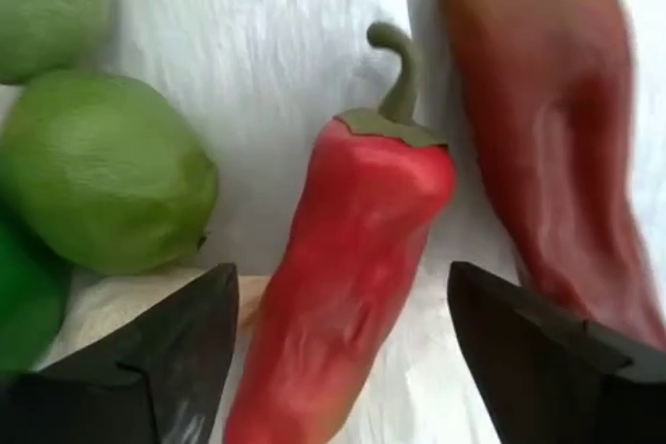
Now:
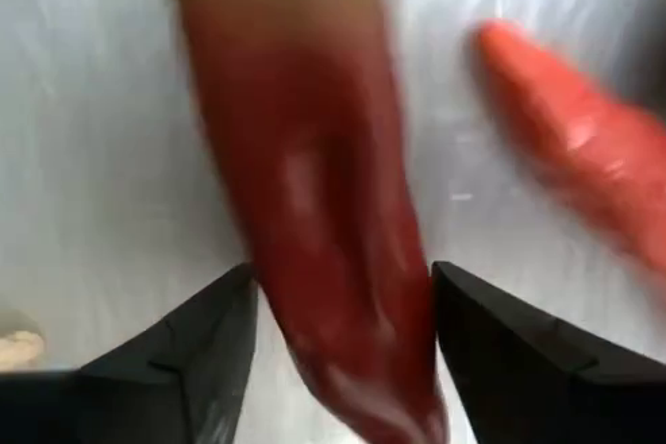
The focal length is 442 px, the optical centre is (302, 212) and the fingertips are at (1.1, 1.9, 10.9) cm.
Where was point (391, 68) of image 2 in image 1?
[628, 42]
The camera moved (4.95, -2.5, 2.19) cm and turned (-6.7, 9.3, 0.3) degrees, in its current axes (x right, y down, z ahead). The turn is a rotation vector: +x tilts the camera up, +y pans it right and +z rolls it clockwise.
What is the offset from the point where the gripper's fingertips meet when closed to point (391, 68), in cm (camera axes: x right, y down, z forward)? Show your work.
Match in image 1: (628, 42)
Lens distortion: small
With the camera's turn undone = (628, 42) rotated by (6.7, -9.3, -0.3) degrees = (540, -1)
Shift in x = 540 - 391 = 149 px
Pixels from centre = 540 - 302 = 238 px
Depth = (focal length × move right - pixels from centre × move ahead) / shift = (442 × 4.95 - 238 × 2.19) / 149 = (2187.9 - 521.22) / 149 = 1666.68 / 149 = 11.2 cm
Right of the camera = (x - centre x) × depth / focal length = (391 - 302) × 11.2 / 442 = 2.3 cm
Down from the camera = (y - centre y) × depth / focal length = (68 - 212) × 11.2 / 442 = -3.6 cm
From the fingertips = (right, down, depth) - fingertips = (2.3, -3.6, 11.2) - (1.1, 1.9, 10.9) = (1.2, -5.5, 0.3) cm
Between the fingers? no
